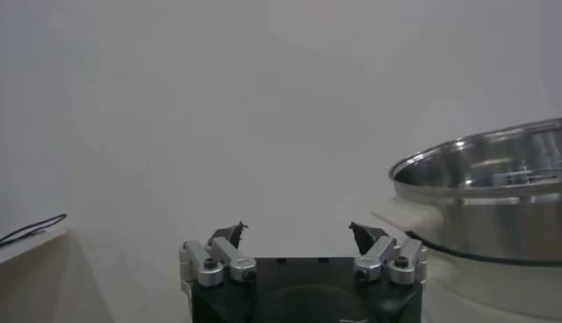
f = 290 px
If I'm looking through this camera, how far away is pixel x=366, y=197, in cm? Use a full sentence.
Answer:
From the viewpoint of this photo, pixel x=366, y=197 is 67.2 cm away.
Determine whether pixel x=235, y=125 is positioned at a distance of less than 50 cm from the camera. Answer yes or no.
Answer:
no
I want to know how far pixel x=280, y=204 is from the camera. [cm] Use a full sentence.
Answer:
In camera coordinates, pixel x=280, y=204 has a depth of 66.3 cm.
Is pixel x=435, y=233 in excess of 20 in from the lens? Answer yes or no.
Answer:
no
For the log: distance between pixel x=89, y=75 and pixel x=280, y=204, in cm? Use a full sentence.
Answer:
Pixel x=280, y=204 lies at a distance from pixel x=89, y=75 of about 49.4 cm.
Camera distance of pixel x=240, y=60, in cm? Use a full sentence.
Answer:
From the viewpoint of this photo, pixel x=240, y=60 is 61.8 cm away.
